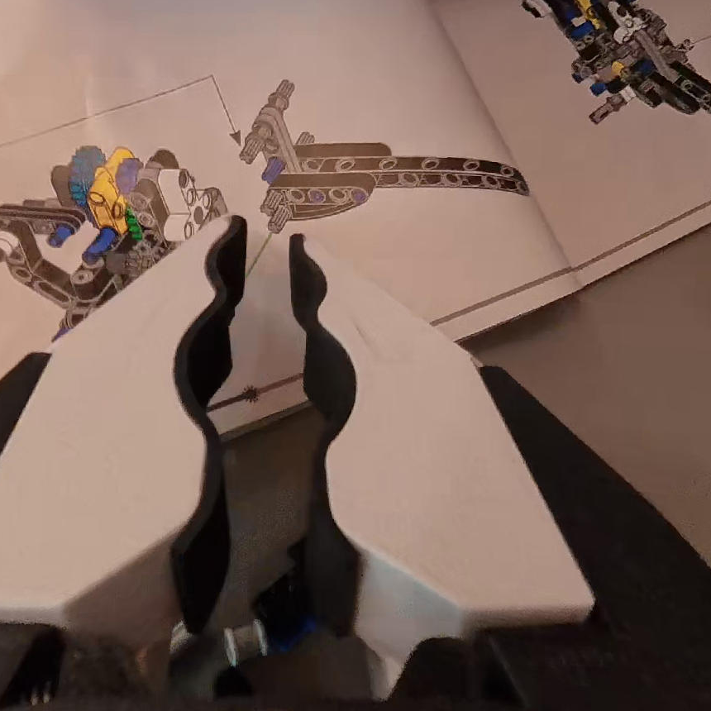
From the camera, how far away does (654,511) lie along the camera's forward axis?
8.0cm

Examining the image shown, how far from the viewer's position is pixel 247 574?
0.150 m

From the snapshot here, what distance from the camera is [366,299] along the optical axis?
0.361 feet

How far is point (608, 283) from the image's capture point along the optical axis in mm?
206

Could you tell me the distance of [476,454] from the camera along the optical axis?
3.32 inches

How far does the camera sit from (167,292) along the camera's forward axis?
107 millimetres

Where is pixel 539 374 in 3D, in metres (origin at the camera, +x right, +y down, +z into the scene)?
(0.048, 0.003, 0.190)

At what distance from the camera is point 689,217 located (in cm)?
21.8

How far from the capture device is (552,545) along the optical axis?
0.075 meters

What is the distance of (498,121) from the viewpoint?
20.0cm
